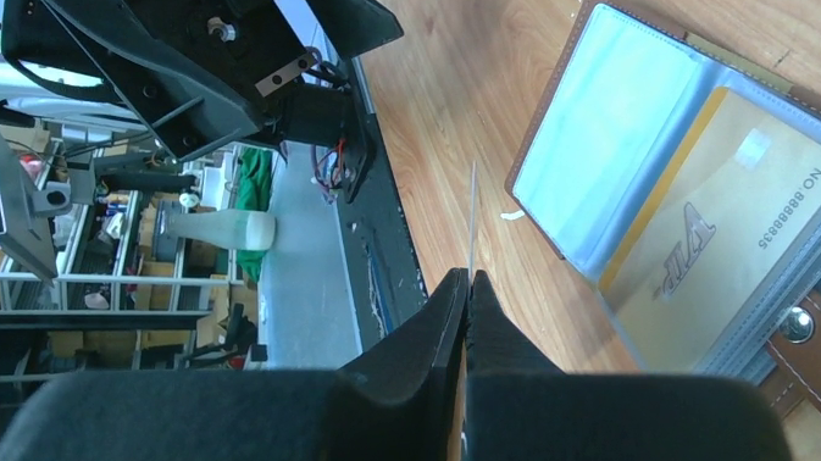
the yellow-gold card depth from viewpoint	149 mm
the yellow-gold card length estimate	85 mm
